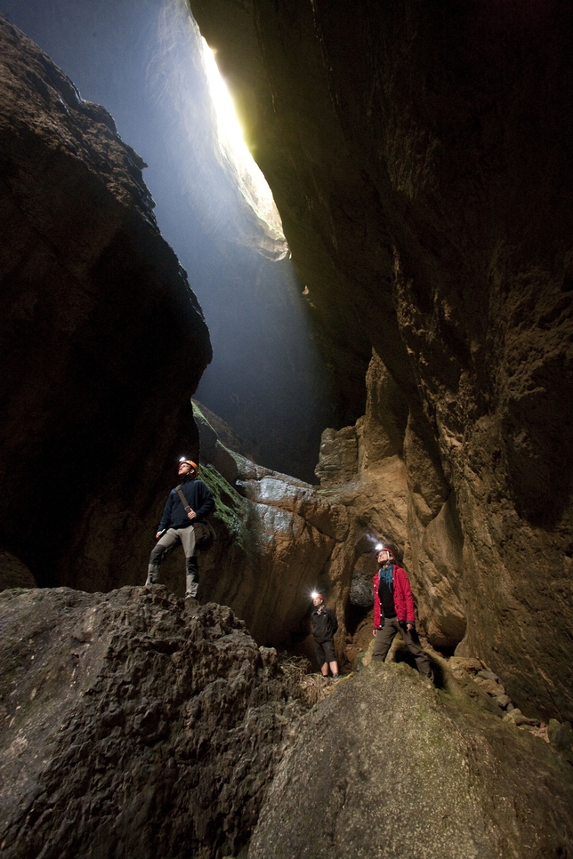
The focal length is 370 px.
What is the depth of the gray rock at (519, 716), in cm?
339.8
